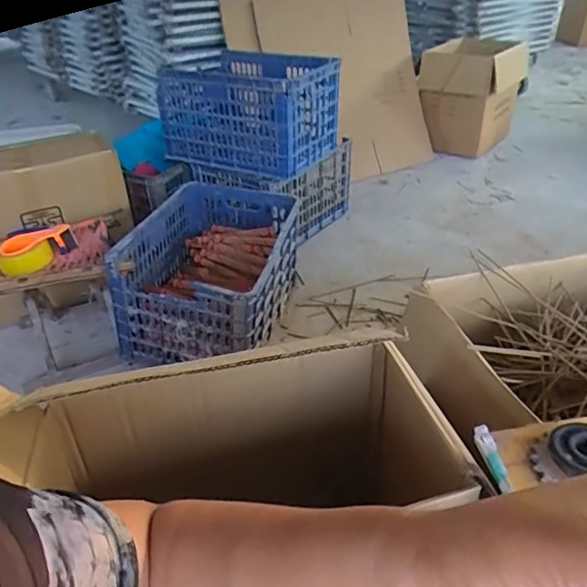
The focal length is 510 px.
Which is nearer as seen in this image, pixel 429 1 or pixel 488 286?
pixel 488 286

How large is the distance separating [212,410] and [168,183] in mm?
919

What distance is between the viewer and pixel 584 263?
0.86m

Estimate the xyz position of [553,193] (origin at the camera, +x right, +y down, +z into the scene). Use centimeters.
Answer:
(96.4, -37.2, 189.2)

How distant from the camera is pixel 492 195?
1.85 meters

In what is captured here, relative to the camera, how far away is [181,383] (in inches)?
25.84

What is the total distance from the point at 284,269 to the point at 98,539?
1065mm

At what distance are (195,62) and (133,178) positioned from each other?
0.60 meters

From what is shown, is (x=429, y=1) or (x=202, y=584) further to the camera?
(x=429, y=1)

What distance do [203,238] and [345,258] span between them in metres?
0.47

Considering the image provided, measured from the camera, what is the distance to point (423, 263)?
1613 mm

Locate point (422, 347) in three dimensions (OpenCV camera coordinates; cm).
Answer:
(19.4, 8.1, 76.4)

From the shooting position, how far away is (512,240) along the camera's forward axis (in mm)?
1716

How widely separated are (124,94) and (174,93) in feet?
2.66

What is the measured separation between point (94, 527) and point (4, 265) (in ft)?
3.54

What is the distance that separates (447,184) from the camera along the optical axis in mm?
1921

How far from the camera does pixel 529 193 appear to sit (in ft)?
6.16

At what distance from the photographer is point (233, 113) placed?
137.5cm

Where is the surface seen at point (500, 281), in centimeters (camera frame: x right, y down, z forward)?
(33.5, -2.0, 82.8)

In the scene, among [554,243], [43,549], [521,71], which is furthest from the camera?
[521,71]

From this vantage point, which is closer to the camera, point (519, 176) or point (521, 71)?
point (519, 176)

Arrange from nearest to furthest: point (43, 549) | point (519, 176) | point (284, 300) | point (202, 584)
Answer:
1. point (43, 549)
2. point (202, 584)
3. point (284, 300)
4. point (519, 176)

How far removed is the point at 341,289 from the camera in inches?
57.14
